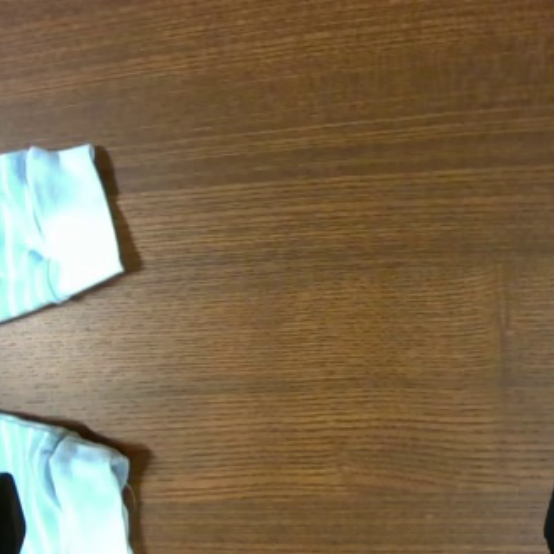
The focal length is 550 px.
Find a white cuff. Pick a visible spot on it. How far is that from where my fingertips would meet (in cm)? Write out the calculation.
Where the fingertips would meet: at (296, 503), depth ≈ 9.5 cm
White cuff: at (63, 178), depth ≈ 27.1 cm
Forward = object depth − fingertip depth = 27.1 − 9.5 = 17.6 cm
Right of the fingertips ≈ -11.6 cm
Down from the fingertips ≈ -9.6 cm
Total distance = √(forward² + right² + down²) = √(17.6² + (-11.6)² + (-9.6)²) = 23.2 cm
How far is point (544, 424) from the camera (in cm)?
24.6
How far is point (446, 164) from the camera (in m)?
0.252
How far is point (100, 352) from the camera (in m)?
0.270
